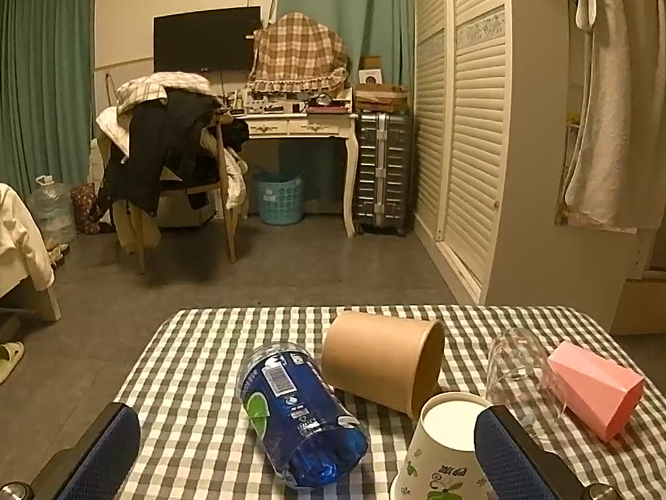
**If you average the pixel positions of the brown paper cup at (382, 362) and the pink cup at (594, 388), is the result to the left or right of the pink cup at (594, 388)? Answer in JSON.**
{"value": "left"}

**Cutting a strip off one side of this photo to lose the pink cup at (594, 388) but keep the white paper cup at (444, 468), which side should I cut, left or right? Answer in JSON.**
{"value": "right"}

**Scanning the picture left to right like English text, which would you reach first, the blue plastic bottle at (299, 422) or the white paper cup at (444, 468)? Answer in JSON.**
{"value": "the blue plastic bottle"}

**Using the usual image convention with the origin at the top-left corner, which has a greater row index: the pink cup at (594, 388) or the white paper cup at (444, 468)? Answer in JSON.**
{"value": "the white paper cup"}

